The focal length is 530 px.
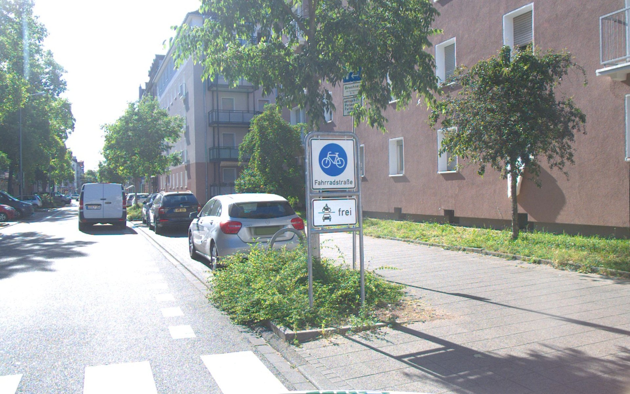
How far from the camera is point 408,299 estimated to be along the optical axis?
723cm

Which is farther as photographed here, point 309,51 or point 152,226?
point 152,226

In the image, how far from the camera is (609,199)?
40.0ft

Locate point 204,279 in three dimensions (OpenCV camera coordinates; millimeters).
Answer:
(-2060, 1459, 9430)

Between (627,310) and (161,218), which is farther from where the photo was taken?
(161,218)

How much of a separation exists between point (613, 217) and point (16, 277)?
493 inches

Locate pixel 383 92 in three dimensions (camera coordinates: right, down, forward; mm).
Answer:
(973, -1499, 8210)

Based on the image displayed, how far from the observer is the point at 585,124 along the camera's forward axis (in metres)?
12.7

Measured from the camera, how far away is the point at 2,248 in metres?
15.3

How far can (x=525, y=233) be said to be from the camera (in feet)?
42.1

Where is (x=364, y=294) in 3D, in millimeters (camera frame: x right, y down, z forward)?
(560, 1213, 6696)

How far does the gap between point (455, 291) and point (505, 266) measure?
7.97ft

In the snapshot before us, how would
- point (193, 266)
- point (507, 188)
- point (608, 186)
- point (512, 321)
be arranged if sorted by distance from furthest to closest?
1. point (507, 188)
2. point (608, 186)
3. point (193, 266)
4. point (512, 321)

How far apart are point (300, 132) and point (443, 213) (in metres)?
9.94

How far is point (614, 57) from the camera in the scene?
39.4ft

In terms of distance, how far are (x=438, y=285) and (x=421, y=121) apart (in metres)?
12.0

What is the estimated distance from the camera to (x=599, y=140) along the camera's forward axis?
1242 cm

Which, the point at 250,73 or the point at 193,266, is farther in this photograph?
the point at 193,266

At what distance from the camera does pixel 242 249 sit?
931cm

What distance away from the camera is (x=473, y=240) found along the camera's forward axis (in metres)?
12.4

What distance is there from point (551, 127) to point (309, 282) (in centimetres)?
653

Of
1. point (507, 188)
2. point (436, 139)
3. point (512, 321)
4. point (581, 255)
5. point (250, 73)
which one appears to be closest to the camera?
point (512, 321)

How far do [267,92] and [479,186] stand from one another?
10.1m
